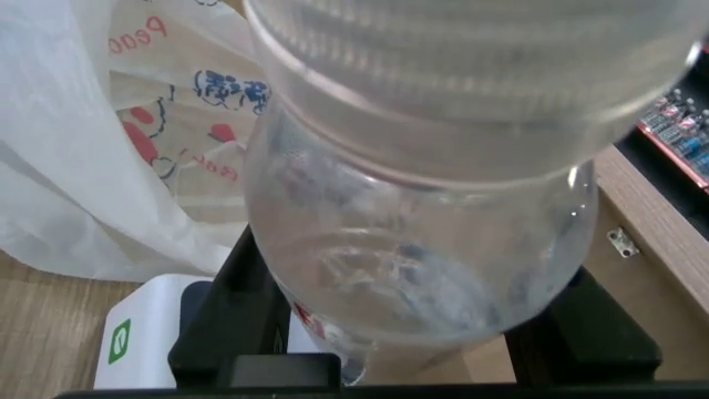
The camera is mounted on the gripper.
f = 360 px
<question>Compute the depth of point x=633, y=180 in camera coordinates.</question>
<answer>Approx. 10.4in.</answer>
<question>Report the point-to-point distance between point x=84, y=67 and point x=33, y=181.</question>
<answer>Approx. 2.5in.</answer>
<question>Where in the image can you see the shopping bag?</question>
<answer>x=100, y=144</answer>
